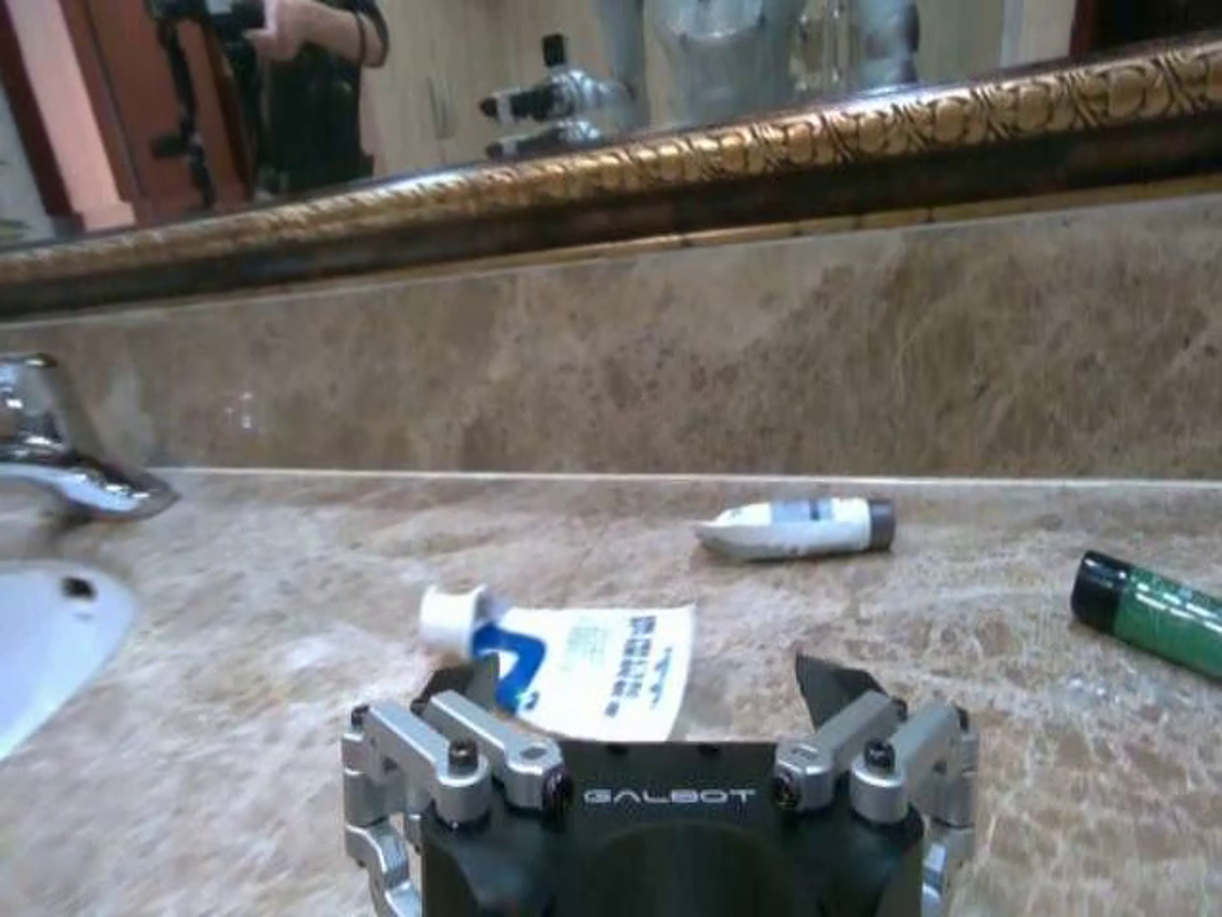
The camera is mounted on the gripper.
Input: What's the camera depth reading for the small white tube at pixel 793,524 (inches)? Format: JSON
Output: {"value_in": 13.6}
Input: wondering how long the small white tube at pixel 793,524 is
Use inches. Format: JSON
Output: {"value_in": 4.3}
Input: So how far away from us is the green tube at pixel 1146,606 in this picture (inches)? Format: JSON
Output: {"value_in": 10.1}
